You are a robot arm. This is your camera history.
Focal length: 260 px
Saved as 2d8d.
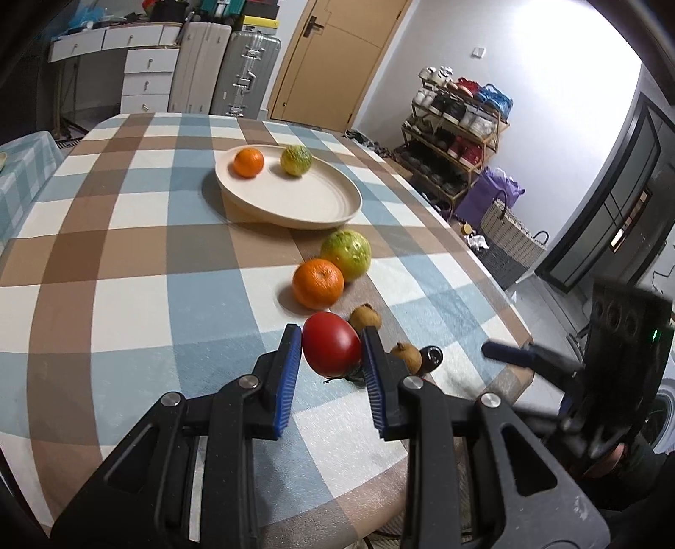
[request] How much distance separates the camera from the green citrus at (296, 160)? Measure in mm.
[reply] 336 mm
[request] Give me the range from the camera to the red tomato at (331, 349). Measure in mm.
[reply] 117 mm
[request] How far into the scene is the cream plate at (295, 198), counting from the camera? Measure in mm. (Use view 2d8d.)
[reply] 325 mm
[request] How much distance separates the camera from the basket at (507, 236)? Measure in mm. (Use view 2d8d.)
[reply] 960 mm
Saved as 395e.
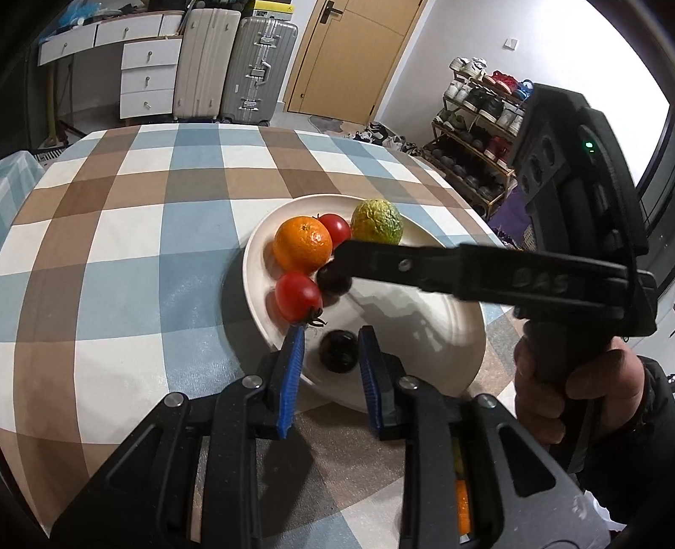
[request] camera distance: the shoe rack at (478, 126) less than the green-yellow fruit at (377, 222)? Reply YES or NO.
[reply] NO
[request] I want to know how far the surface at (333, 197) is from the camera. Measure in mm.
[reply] 232 mm
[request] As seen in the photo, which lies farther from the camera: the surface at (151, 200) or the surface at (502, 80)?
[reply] the surface at (502, 80)
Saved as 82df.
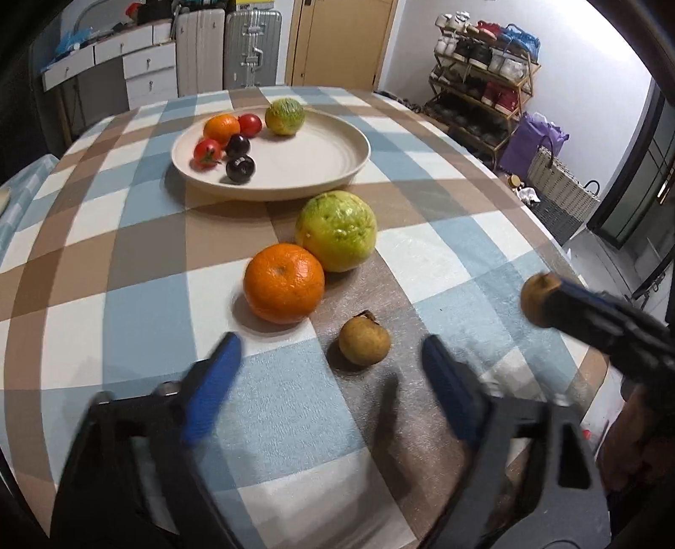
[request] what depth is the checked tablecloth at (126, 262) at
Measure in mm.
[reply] 141 mm
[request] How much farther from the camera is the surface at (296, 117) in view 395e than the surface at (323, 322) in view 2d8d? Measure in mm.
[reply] 1677 mm
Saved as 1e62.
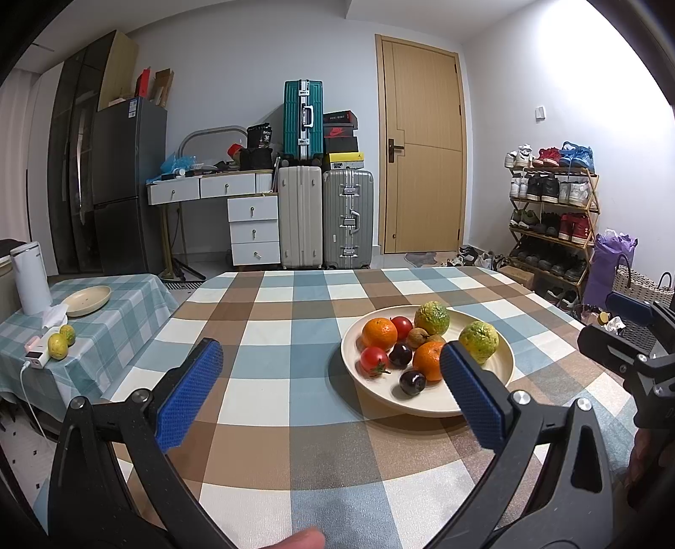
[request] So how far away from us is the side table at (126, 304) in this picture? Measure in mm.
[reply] 555 mm
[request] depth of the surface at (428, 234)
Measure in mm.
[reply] 2413 mm
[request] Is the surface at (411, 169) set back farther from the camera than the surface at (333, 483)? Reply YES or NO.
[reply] YES
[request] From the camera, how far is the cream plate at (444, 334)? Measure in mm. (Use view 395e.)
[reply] 202 mm
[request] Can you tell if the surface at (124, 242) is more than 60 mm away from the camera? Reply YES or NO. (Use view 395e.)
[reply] YES
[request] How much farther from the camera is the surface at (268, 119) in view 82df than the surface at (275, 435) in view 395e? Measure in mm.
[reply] 182 mm
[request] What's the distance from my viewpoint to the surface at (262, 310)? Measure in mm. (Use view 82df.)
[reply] 121 mm
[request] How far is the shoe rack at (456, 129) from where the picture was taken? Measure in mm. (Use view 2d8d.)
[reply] 1412 mm
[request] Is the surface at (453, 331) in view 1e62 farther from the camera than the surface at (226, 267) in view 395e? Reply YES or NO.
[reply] YES
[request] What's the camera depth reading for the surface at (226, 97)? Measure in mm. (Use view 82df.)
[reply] 371 mm
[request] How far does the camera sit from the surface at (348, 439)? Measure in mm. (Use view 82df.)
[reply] 108 mm
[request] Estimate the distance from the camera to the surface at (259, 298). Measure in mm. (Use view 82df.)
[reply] 118 mm
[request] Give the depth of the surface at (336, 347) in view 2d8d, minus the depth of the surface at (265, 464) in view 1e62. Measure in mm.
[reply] -36 mm
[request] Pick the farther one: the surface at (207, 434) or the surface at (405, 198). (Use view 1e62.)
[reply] the surface at (405, 198)
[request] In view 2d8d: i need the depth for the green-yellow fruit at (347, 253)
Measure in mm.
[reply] 223 mm
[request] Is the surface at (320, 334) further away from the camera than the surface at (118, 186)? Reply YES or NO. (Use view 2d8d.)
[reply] NO
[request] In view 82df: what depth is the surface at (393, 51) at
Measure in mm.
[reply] 1741 mm
